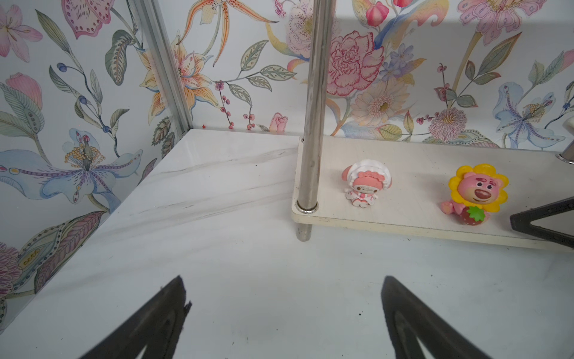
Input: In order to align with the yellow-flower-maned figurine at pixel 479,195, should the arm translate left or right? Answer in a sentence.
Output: Measured against the claw, the yellow-flower-maned figurine at pixel 479,195 lies right.
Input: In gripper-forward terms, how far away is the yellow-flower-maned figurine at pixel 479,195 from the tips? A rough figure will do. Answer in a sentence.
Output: For the fingertips to be even with the yellow-flower-maned figurine at pixel 479,195, the arm must advance 5 in.
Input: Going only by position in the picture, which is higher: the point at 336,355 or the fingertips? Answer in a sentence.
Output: In the picture, the fingertips appear higher than the point at 336,355.
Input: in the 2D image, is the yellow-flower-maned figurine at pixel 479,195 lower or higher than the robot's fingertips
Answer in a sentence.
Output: The yellow-flower-maned figurine at pixel 479,195 is higher in the 2D image.
